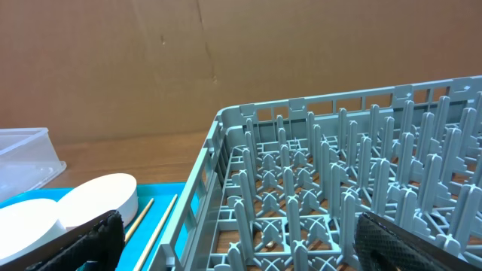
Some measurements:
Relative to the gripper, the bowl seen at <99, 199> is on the left.
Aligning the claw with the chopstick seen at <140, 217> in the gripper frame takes 6.0 inches left and 7.9 inches down.
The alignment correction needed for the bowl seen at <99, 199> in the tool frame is 8.4 inches left and 6.8 inches down.
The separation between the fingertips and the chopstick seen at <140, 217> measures 13.0 inches.
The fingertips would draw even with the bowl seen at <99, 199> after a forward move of 8.7 inches.
